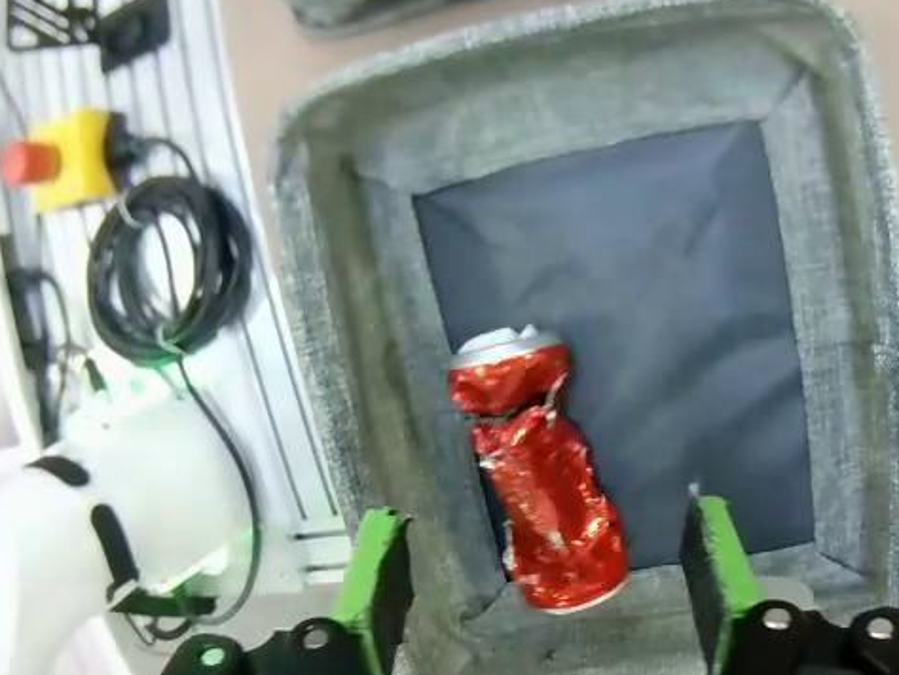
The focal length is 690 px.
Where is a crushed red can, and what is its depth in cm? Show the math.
Position in the image: (566, 556)
Edges: (495, 330), (584, 608)
Apparent span = sqrt((584 - 495)^2 + (608 - 330)^2) = 292 px
Actual span ≈ 13.3 cm
Distance = focal length * actual span / apparent span = 690 * 13.3 / 292 = 31.4 cm
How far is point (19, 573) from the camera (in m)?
0.303
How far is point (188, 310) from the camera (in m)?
0.480
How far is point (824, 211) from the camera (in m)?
0.268
